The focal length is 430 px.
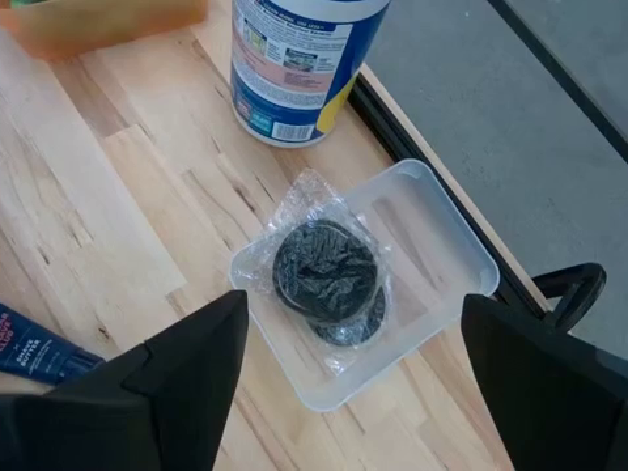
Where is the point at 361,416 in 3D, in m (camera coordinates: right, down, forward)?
(0.039, 0.149, 0.347)

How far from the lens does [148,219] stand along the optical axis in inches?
14.23

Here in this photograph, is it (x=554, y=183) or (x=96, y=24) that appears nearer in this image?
(x=96, y=24)

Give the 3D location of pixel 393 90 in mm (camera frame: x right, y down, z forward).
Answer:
(289, -527, 1553)

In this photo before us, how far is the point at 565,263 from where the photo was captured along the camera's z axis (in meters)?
1.492

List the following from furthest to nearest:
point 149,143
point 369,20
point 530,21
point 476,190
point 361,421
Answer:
point 530,21 > point 476,190 > point 149,143 > point 361,421 > point 369,20

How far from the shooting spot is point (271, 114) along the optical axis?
35.4 centimetres

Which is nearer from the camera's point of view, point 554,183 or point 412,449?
point 412,449

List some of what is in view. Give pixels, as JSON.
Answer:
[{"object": "small clear bin", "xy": [446, 255]}]

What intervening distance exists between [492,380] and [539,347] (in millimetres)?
20

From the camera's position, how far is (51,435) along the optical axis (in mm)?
39

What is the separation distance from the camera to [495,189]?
4.989 feet

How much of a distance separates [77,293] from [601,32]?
2.317m

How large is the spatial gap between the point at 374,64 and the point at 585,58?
973 mm

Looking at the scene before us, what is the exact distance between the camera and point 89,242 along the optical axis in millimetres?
346

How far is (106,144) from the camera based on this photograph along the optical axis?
14.69 inches

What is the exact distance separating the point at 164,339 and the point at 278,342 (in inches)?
11.20

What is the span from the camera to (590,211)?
1583 millimetres
